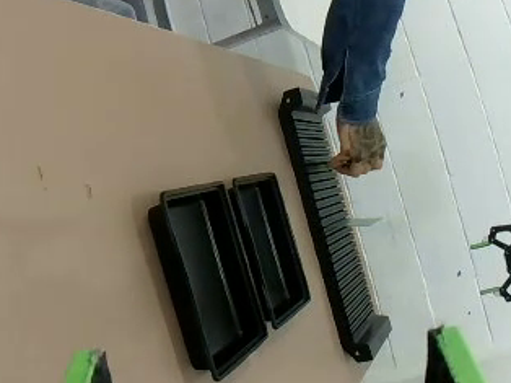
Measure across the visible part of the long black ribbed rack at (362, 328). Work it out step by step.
Physical size: about 48.2 cm
Opposite edges: (287, 91), (373, 358)
Apparent size = sqrt((373 - 287)^2 + (358 - 91)^2) = 281 px
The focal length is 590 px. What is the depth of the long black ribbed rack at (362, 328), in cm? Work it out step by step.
Depth = focal length * physical size / apparent size = 590 * 48.2 / 281 = 101.2 cm
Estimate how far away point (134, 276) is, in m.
0.515
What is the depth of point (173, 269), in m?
0.553
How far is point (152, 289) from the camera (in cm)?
53.3
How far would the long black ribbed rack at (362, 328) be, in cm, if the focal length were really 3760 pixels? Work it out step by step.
Depth = focal length * physical size / apparent size = 3760 * 48.2 / 281 = 645.0 cm
